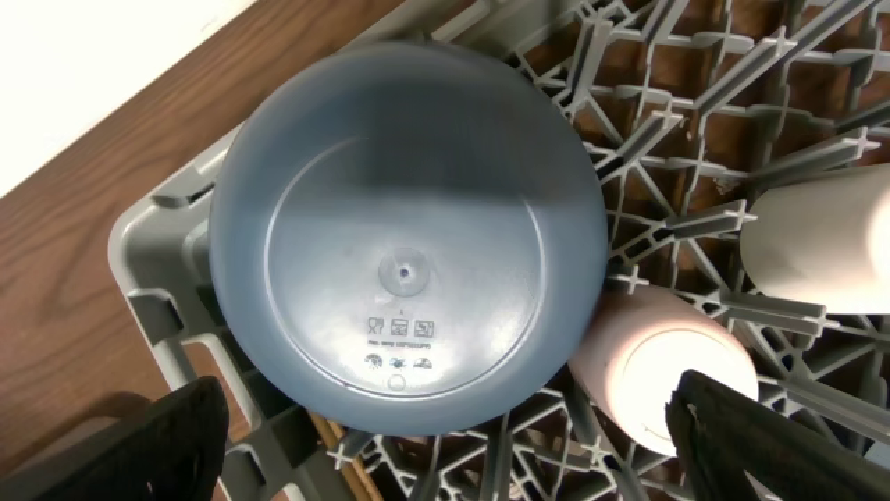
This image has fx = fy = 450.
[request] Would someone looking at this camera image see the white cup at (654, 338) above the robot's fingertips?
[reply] yes
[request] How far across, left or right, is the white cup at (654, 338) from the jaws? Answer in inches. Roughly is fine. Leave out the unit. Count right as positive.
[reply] +3
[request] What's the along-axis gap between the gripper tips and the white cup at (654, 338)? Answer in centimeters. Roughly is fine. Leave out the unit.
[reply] 8
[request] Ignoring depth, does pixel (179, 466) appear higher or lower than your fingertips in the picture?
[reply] lower
